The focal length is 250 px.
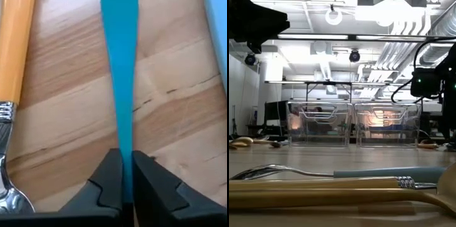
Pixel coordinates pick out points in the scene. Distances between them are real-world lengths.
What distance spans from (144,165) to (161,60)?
6.0 centimetres

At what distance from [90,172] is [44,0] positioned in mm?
98

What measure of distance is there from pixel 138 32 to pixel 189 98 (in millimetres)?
44

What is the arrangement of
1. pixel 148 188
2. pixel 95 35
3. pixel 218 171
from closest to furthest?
1. pixel 148 188
2. pixel 218 171
3. pixel 95 35

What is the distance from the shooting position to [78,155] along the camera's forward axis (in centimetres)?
11.5

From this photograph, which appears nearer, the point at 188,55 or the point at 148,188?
the point at 148,188

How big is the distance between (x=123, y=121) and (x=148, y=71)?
2.9 centimetres

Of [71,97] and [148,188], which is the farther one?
[71,97]

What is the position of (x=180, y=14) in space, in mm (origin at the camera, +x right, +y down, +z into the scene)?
(35, -52, 132)

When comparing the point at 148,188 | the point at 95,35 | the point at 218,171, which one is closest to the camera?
the point at 148,188

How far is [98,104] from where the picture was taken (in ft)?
0.40

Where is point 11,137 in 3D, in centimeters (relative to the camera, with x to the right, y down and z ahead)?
(-4.9, 1.1, 11.7)

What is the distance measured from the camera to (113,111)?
0.12m

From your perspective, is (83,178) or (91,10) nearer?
(83,178)

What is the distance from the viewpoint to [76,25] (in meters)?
0.13

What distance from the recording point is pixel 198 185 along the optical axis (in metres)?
0.11

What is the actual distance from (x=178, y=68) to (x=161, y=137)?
35mm

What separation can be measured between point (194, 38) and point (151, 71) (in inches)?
1.11

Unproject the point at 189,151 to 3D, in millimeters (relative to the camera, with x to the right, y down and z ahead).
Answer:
(34, 17, 113)

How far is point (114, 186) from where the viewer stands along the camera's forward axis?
2.76 inches

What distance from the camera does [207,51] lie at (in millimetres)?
125

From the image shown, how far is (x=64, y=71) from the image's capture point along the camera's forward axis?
12.7 centimetres

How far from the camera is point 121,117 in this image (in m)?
0.12
